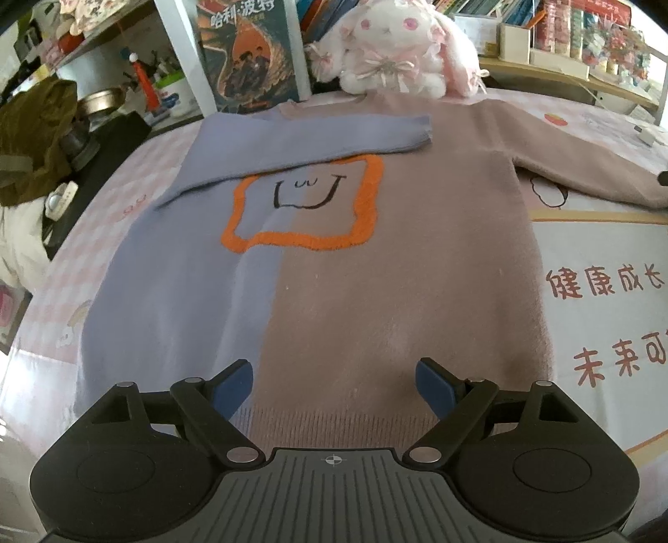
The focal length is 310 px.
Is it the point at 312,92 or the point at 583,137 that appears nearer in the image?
the point at 583,137

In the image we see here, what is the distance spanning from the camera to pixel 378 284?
195 millimetres

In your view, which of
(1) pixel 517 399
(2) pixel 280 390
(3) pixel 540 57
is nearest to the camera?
(1) pixel 517 399

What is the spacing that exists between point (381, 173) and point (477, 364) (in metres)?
0.185

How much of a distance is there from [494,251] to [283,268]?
0.148 meters

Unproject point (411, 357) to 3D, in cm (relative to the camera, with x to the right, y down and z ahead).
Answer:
(4.2, 3.8, 16.4)

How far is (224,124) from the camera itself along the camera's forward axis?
35.2cm

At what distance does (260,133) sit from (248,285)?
240 mm

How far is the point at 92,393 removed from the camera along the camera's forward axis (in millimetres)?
182

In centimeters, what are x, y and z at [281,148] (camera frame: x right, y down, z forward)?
(-5.9, -15.3, 31.7)

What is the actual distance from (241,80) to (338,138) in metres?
0.244

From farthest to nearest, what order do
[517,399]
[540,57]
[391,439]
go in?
[540,57] > [391,439] > [517,399]

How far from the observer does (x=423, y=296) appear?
0.606 feet

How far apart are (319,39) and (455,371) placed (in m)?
0.556

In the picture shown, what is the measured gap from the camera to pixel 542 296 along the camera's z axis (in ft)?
0.550

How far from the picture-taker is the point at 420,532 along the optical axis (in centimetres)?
3.8

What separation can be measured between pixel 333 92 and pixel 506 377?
0.461 metres

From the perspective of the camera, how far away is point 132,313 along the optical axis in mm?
224

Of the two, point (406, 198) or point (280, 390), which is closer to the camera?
point (280, 390)

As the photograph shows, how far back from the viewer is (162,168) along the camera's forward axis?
1.300 ft

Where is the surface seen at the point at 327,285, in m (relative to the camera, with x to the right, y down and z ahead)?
(-0.005, -0.002, 0.203)

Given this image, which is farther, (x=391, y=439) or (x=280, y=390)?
(x=280, y=390)

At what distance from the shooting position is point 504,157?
0.245 meters
